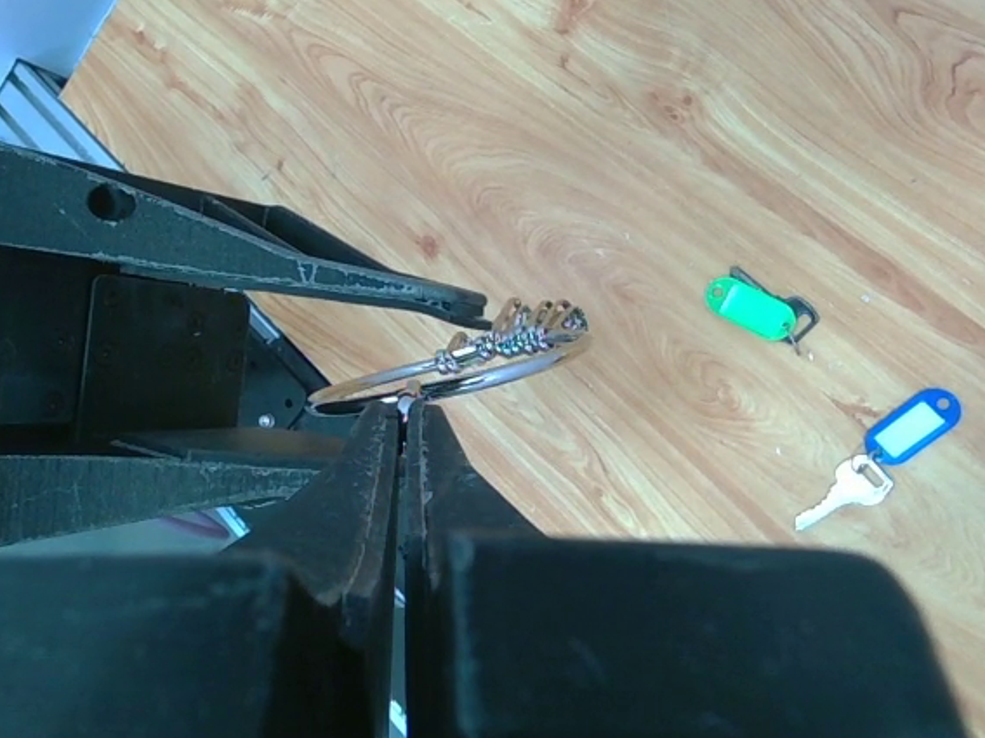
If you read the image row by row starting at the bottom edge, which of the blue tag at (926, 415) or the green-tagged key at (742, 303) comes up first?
the blue tag
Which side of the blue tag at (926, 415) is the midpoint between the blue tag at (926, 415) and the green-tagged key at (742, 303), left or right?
left
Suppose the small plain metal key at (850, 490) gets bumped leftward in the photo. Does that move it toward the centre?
yes
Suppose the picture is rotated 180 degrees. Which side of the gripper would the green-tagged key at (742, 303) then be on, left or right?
left
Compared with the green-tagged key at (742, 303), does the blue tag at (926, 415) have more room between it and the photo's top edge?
yes
